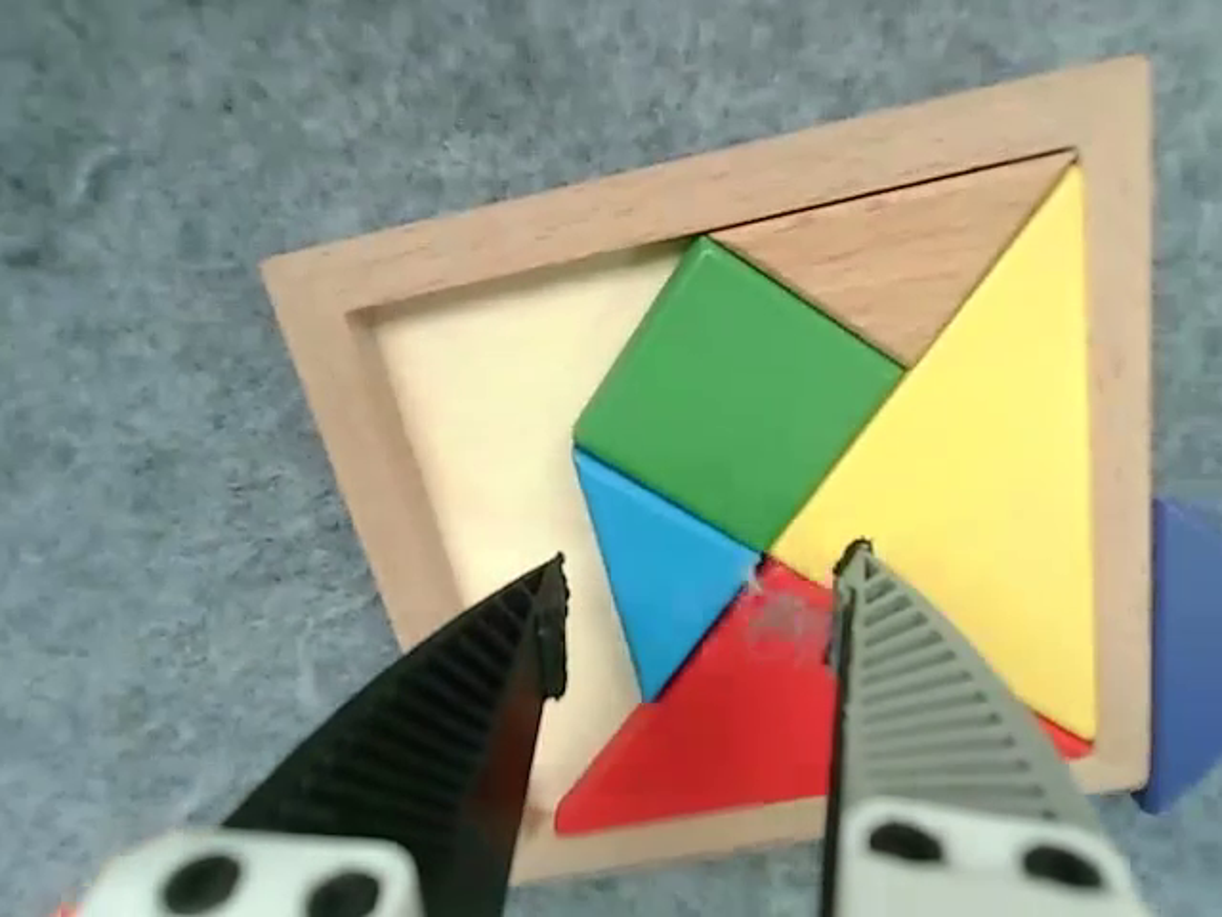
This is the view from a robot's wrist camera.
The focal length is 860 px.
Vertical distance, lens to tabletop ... 13 cm
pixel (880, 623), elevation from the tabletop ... 4 cm
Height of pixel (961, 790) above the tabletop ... 6 cm
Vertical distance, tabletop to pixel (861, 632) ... 4 cm
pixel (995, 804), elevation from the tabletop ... 7 cm
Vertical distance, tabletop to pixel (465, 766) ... 6 cm
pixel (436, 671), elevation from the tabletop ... 4 cm
